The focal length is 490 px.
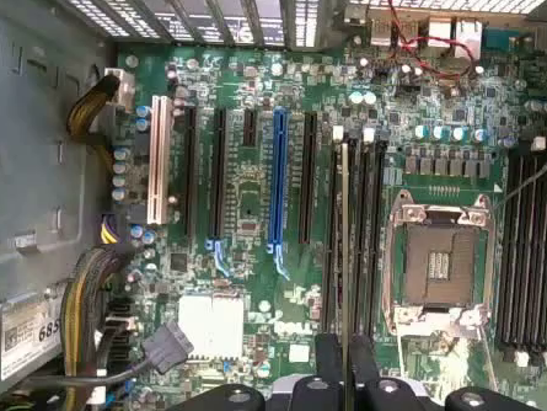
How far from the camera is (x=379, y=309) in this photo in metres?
0.334

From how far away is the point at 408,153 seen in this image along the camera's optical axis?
331mm

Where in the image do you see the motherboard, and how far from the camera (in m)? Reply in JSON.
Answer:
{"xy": [277, 80], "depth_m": 0.335}

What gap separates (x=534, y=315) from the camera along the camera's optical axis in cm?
32.9

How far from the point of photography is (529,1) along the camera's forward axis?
270mm

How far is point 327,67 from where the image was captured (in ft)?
1.089

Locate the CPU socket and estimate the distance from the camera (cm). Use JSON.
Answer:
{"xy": [440, 267], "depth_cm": 33.1}

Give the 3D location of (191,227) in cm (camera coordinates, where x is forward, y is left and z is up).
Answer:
(32.9, 5.5, -1.5)

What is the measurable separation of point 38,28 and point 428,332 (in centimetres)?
29.7

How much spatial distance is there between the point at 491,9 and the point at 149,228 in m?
0.260

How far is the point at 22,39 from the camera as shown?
24.2 centimetres

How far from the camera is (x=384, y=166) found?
1.079 ft

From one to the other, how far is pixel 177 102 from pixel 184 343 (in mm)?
156

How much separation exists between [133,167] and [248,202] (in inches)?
3.26

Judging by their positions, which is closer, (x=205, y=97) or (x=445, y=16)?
(x=445, y=16)

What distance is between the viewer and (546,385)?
33.3cm

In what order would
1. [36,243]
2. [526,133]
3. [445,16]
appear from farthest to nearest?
1. [526,133]
2. [445,16]
3. [36,243]

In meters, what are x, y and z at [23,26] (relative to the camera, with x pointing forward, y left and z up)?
(0.242, 0.121, 0.087)

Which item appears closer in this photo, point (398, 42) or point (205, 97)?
point (398, 42)
